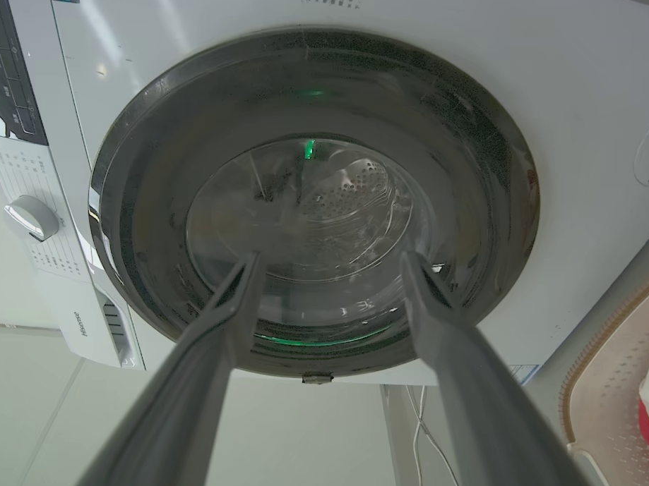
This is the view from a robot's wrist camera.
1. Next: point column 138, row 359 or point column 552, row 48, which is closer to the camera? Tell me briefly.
Point column 552, row 48 is in front.
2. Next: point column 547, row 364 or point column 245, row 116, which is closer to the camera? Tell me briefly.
Point column 245, row 116 is in front.
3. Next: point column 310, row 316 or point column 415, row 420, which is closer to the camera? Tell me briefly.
Point column 310, row 316 is in front.
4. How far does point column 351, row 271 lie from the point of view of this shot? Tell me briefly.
The depth is 0.521 m.
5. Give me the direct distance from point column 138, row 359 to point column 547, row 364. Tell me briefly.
roughly 0.729 m
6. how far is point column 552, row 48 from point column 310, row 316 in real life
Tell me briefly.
About 0.440 m.
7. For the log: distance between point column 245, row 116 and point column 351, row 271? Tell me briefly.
It comes to 0.293 m.
